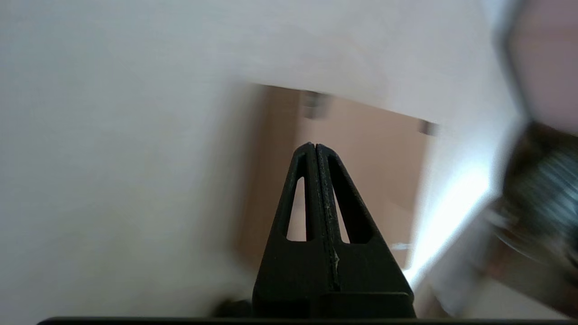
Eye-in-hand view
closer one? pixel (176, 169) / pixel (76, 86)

Pixel (76, 86).

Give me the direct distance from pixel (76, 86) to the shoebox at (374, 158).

43.8 cm.

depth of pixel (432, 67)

82.6 cm.

